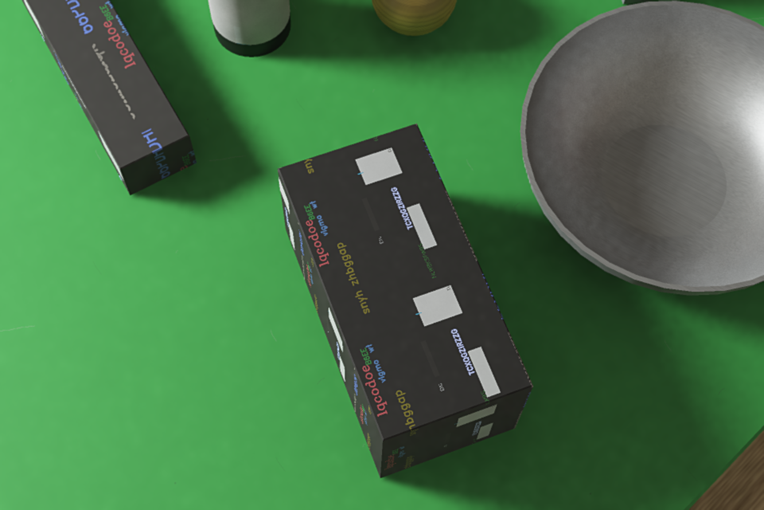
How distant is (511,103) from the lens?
804 millimetres

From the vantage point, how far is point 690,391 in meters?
0.728

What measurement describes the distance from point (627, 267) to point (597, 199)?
2.21 inches

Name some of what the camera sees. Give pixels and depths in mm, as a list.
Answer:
- bowl [654, 145]: 789 mm

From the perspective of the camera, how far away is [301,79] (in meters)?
0.809

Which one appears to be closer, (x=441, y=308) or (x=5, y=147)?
(x=441, y=308)

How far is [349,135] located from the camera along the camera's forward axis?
79.3 cm

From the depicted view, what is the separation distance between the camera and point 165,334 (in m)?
0.737

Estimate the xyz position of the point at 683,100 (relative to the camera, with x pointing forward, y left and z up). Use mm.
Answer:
(797, -196, 101)

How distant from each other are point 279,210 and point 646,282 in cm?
23.1

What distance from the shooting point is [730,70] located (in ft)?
2.580

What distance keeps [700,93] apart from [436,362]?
283mm

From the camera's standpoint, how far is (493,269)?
0.757 meters

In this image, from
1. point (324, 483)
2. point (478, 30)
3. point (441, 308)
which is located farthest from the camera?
point (478, 30)

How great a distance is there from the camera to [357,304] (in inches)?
25.85

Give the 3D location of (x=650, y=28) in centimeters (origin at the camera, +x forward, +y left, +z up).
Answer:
(78.1, -17.1, 14.4)

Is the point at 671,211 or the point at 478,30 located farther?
the point at 478,30

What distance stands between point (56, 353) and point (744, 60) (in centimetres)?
46.4
